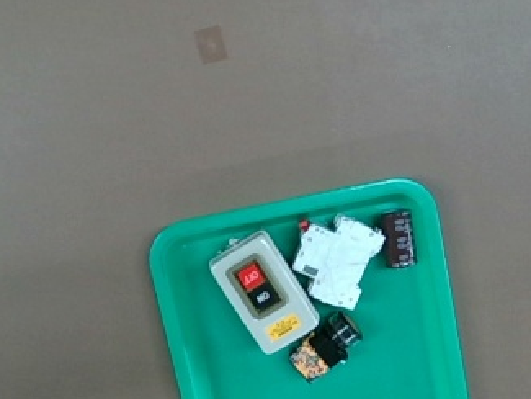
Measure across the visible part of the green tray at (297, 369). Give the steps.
Physical span ≈ 26.9 cm
Endpoints: (181, 394), (458, 337)
Apparent span = √((458 - 181)² + (394 - 337)²) = 283 px
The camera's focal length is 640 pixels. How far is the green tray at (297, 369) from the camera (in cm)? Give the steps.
Depth = focal length · physical span / apparent span = 640 · 26.9 / 283 = 60.8 cm
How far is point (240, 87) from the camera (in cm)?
57.5
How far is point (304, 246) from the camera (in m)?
0.577
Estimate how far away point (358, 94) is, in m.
0.579
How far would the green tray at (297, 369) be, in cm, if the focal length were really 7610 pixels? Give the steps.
Depth = focal length · physical span / apparent span = 7610 · 26.9 / 283 = 723.4 cm
